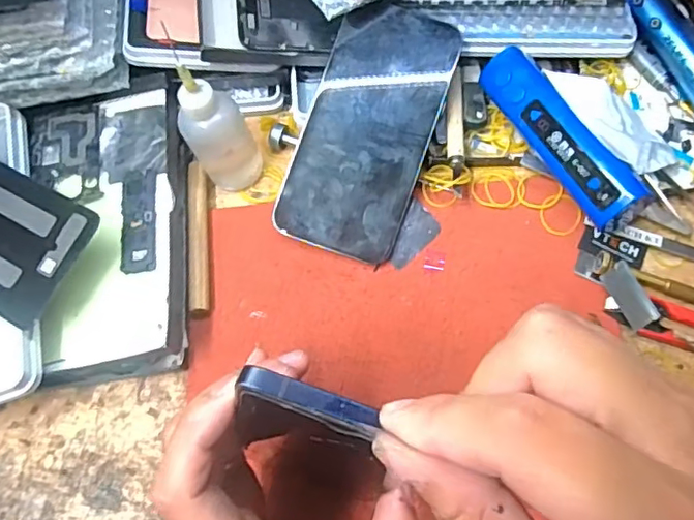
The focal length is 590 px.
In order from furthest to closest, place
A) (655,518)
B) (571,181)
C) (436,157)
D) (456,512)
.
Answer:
(436,157)
(571,181)
(456,512)
(655,518)

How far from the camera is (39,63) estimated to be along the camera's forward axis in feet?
1.131

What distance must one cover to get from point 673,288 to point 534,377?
0.240m

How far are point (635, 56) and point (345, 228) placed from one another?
24.0 cm

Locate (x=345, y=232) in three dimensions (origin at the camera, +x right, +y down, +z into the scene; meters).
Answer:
(0.000, -0.019, 0.370)

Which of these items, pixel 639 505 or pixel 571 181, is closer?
pixel 639 505

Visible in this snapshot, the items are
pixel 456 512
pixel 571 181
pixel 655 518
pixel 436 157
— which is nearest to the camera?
pixel 655 518

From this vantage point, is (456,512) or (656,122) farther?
(656,122)

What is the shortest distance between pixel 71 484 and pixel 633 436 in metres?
0.309

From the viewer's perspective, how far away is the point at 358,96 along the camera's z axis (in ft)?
1.201

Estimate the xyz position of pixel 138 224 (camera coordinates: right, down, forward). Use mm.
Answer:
(-124, -23, 362)

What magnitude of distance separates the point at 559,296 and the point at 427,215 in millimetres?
95

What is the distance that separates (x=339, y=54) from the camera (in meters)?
0.365

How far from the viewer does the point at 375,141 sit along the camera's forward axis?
0.366 metres

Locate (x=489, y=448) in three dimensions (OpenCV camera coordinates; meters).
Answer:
(0.035, 0.045, 0.147)

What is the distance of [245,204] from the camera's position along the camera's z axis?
39.7 centimetres

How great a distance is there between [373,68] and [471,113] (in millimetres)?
73

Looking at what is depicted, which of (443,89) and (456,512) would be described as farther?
(443,89)

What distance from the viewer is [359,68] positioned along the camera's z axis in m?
0.365

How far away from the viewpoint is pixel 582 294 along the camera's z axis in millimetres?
354

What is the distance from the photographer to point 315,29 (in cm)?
37.8

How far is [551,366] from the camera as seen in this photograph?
0.156 metres

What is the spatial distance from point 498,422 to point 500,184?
0.258m
